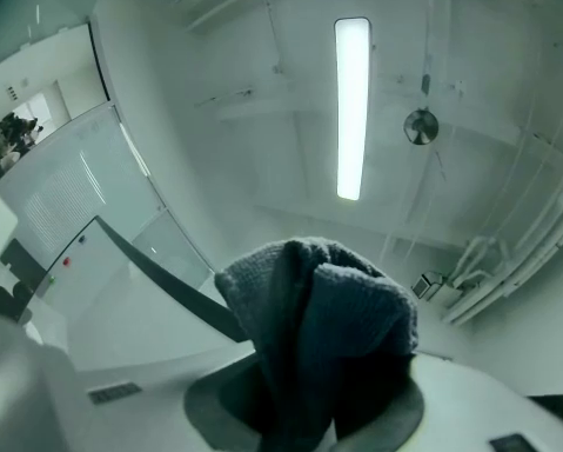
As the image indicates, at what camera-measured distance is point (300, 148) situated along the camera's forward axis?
2.180 metres

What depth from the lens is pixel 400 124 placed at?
4.552 feet

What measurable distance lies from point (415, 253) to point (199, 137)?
3283 mm

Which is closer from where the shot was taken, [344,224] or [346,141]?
[346,141]

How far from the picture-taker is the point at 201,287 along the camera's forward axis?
2.629 meters

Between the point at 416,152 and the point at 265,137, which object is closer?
the point at 416,152

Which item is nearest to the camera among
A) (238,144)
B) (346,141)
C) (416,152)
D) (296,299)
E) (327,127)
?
(296,299)

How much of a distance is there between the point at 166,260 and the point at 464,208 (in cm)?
366.6

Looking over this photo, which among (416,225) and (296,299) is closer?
(296,299)

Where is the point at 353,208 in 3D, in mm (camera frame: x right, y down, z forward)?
(974, -249, 2312)

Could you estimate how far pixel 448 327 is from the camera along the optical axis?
52.62 inches

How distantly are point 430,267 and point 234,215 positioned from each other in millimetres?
3072

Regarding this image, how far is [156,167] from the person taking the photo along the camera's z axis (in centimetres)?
180.1

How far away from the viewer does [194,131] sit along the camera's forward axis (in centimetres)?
205.9

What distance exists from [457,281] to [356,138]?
6.060 ft

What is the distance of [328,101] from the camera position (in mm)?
1616

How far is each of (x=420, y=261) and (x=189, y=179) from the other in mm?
3232

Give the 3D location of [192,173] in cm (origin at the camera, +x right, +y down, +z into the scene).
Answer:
(-114.9, -68.2, 219.9)

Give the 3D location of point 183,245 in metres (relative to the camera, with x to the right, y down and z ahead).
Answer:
(-1.336, 0.238, 2.311)

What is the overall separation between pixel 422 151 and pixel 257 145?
80.17 inches

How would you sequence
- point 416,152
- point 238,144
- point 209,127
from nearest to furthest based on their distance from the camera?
point 416,152 < point 209,127 < point 238,144

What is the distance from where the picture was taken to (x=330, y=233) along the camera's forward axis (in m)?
2.605

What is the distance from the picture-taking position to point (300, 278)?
0.253 feet
